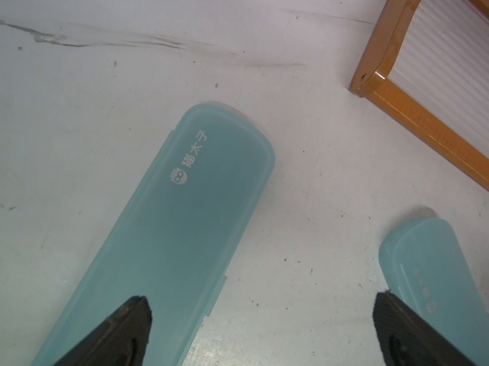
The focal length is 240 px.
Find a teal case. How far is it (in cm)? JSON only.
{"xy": [166, 252], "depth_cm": 14.8}
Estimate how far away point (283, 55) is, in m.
0.21
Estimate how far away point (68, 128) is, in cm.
15.7
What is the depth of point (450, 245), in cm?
21.4
